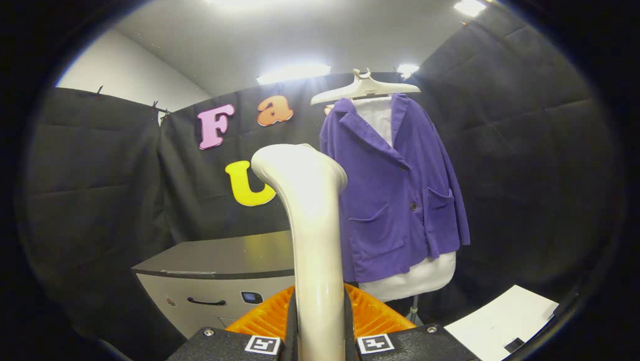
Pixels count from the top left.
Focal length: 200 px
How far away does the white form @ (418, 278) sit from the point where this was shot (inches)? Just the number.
18.4
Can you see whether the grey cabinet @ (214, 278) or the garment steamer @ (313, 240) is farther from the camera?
grey cabinet
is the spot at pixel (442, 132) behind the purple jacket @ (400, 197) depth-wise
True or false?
True
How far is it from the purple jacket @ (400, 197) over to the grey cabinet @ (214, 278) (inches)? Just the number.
20.1
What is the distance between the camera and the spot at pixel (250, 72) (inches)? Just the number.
99.1
